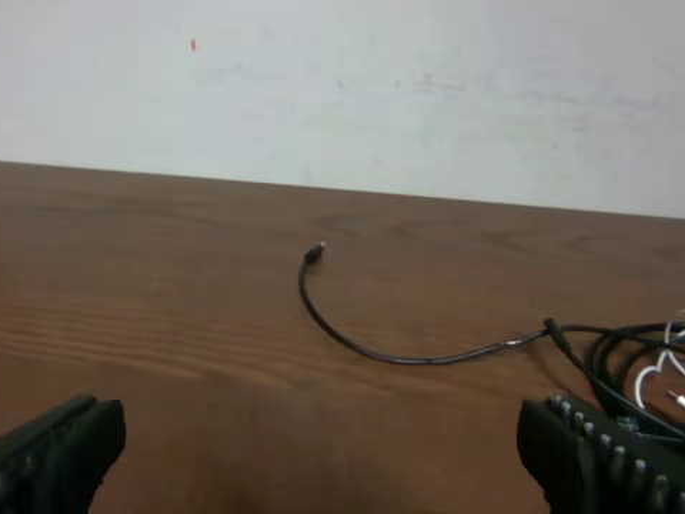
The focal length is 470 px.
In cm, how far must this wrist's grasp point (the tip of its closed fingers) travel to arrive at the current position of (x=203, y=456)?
21.0

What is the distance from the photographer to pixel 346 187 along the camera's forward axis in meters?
0.625

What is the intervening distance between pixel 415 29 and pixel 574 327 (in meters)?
0.360

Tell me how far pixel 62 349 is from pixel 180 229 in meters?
0.196

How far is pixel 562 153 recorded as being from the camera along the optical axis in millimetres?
595

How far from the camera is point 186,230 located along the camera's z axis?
1.634ft

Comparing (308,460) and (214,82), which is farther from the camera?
(214,82)

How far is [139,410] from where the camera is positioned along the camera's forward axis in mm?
294

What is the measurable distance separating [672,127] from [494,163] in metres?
0.213

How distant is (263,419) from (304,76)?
0.410 meters

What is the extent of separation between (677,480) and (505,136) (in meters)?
0.574

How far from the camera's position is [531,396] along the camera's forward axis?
0.336 meters

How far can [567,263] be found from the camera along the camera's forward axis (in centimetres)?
50.7

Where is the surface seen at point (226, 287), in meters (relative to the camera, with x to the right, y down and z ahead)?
(-0.105, 0.028, 0.415)

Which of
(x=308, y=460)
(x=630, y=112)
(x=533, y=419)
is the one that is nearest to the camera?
(x=533, y=419)

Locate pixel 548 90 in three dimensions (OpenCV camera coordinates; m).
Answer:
(0.244, -0.197, 0.557)

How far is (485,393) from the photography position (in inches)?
13.19

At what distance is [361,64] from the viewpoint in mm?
545

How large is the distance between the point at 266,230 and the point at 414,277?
0.172 meters

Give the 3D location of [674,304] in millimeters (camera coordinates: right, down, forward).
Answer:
(320, 46, 457)

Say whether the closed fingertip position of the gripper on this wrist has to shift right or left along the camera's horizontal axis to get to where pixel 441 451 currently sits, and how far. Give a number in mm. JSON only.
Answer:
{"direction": "right", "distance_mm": 66}

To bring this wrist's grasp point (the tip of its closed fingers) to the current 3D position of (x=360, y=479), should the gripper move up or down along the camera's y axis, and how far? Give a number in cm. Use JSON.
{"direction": "down", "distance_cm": 9.5}

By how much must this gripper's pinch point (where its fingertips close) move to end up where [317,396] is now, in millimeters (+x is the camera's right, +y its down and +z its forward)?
(-13, 62, 224)

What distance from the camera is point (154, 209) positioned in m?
0.535

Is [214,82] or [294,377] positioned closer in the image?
[294,377]

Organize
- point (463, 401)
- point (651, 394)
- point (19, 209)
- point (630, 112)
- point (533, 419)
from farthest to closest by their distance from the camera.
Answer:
point (630, 112)
point (19, 209)
point (651, 394)
point (463, 401)
point (533, 419)
